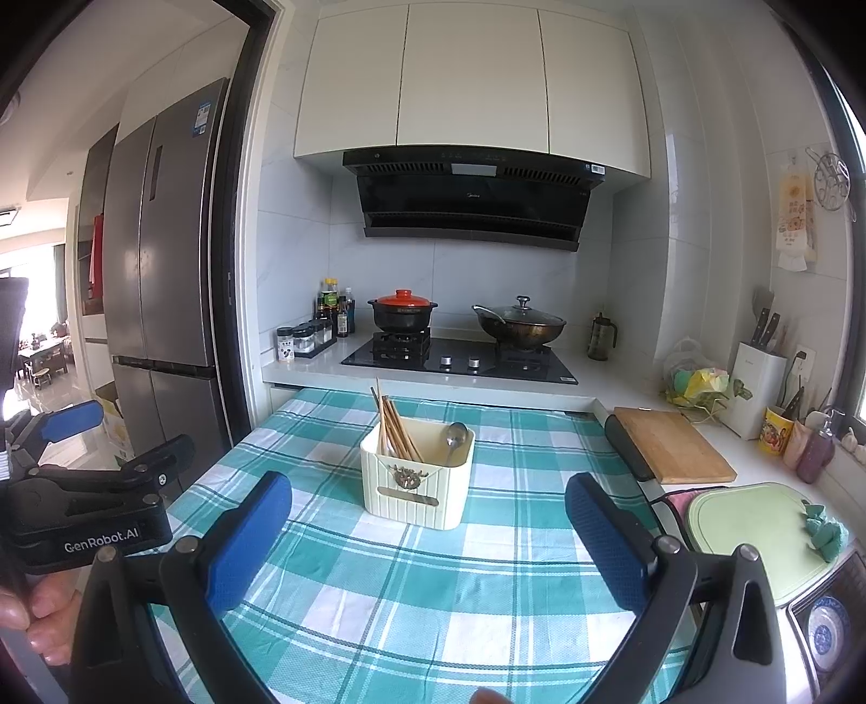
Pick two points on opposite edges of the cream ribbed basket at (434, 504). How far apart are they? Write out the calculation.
Physical size ≈ 16.0 cm
Opposite edges: (362, 463), (469, 480)
Size in pixels = √((469 − 362)² + (480 − 463)²) = 108 px
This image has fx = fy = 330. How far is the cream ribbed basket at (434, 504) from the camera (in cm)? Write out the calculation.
Depth = focal length × physical size / size in pixels = 330 × 16.0 / 108 = 48.9 cm
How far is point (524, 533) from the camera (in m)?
0.474
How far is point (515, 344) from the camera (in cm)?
107.8
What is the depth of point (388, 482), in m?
0.476
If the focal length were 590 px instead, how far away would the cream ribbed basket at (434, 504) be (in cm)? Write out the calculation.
Depth = focal length × physical size / size in pixels = 590 × 16.0 / 108 = 87.4 cm
